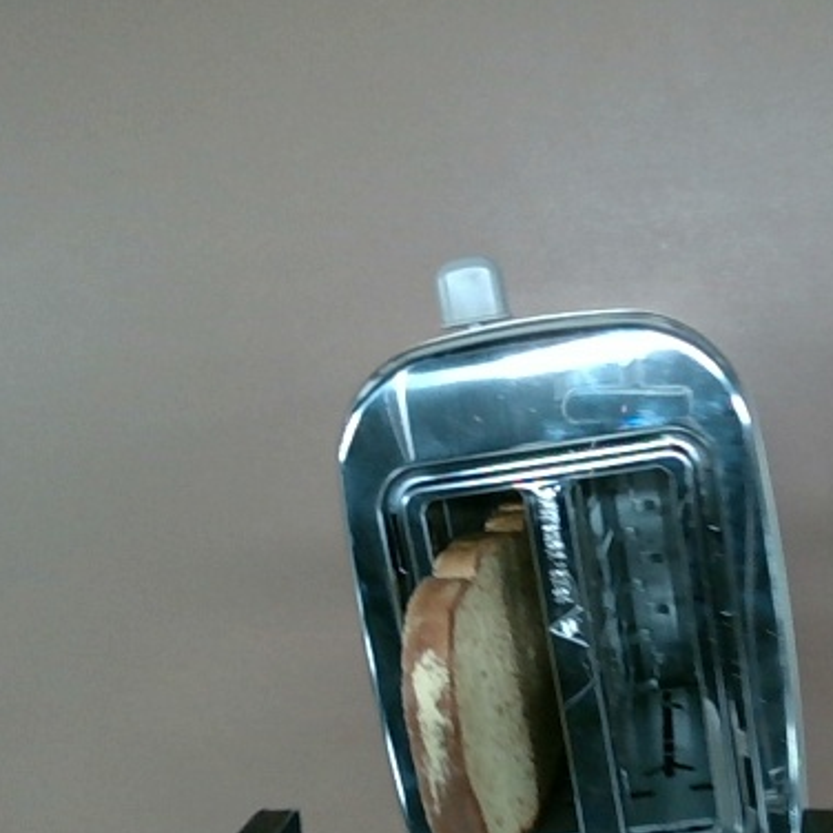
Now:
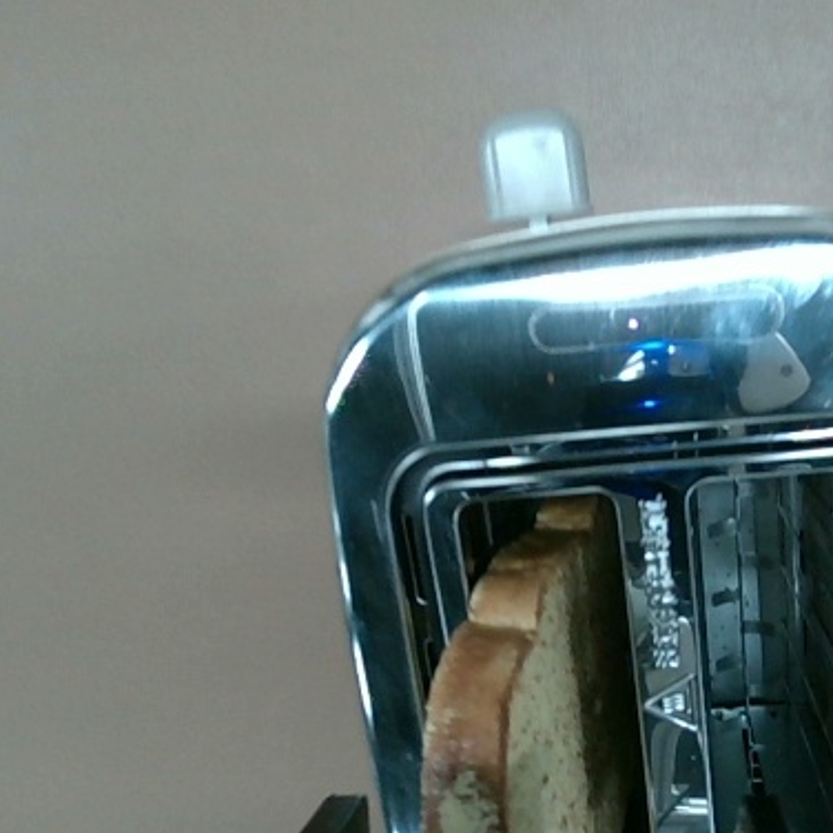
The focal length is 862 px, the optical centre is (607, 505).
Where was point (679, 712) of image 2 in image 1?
[575, 634]
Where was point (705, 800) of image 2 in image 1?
[595, 697]
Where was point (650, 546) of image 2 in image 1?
[546, 521]
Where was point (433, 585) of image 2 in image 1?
[410, 558]
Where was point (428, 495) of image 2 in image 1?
[405, 498]
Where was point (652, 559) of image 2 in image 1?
[548, 530]
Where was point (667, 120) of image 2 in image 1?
[581, 249]
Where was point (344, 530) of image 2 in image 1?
[352, 526]
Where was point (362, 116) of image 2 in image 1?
[359, 257]
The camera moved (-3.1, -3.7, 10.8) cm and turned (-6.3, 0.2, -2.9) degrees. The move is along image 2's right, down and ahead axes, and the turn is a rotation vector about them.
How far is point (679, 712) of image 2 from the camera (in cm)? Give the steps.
Match in image 1: (575, 634)
Lens distortion: small
Without the rotation = (575, 634) rotated by (6.3, -0.2, 2.9) degrees = (568, 537)
Parallax in y = 537 - 712 = -175 px
Pixels from centre = 537 - 505 = 32 px
Depth = (focal length × move down - pixels from centre × move ahead) / parallax = (862 × (-3.7) - 32 × 10.8) / (-175) = (-3189.4 - 345.6) / (-175) = -3535 / (-175) = 20.2 cm
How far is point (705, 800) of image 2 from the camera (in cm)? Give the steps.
Match in image 1: (595, 697)
Lens distortion: small
Without the rotation = (595, 697) rotated by (6.3, -0.2, 2.9) degrees = (585, 599)
Parallax in y = 599 - 800 = -201 px
Pixels from centre = 599 - 505 = 94 px
Depth = (focal length × move down - pixels from centre × move ahead) / parallax = (862 × (-3.7) - 94 × 10.8) / (-201) = (-3189.4 - 1015.2) / (-201) = -4204.6 / (-201) = 20.9 cm
